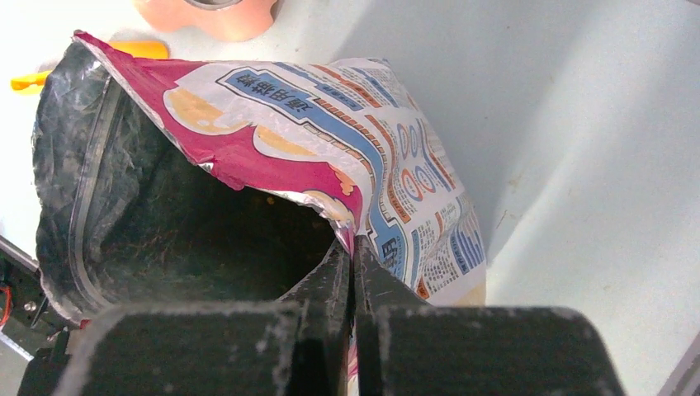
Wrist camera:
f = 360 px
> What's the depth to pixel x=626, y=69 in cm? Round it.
41
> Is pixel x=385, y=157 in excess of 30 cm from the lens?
no
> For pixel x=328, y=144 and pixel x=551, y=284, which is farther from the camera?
pixel x=551, y=284
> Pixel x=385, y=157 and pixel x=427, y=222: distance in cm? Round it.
7
